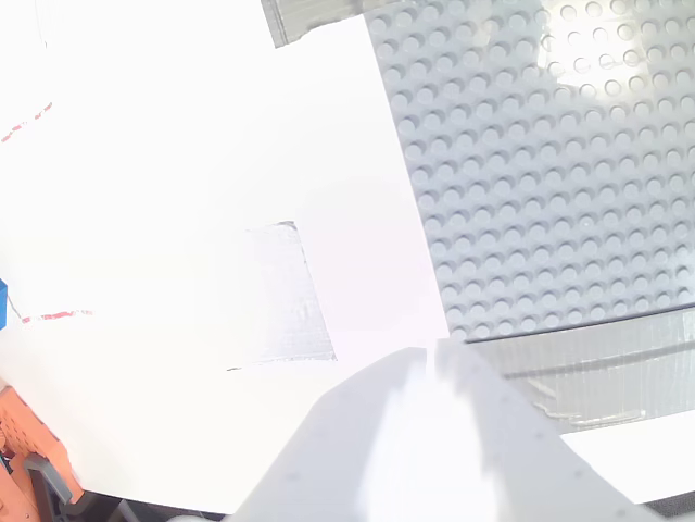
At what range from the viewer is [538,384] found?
0.663 feet

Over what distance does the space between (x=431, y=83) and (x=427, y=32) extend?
1.6cm

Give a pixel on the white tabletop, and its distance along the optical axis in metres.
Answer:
(164, 143), 0.202 metres

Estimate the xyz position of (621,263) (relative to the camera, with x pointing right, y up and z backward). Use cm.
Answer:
(7.8, -0.8, -17.9)

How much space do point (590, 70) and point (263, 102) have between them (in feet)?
0.343

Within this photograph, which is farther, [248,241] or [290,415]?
[290,415]

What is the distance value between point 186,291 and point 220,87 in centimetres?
8.3

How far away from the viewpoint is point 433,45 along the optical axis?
16.7 cm

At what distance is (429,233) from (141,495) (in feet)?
0.807

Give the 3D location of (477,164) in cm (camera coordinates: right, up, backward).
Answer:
(2.9, 2.2, -17.8)

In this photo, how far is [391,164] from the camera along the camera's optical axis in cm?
18.6

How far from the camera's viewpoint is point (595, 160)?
6.67 inches

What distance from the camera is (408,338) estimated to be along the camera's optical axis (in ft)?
0.682

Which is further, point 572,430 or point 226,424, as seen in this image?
point 226,424

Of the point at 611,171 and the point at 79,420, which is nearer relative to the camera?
the point at 611,171

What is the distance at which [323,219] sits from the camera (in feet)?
0.651

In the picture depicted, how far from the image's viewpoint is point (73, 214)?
0.225 metres

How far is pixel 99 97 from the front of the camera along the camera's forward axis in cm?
20.2
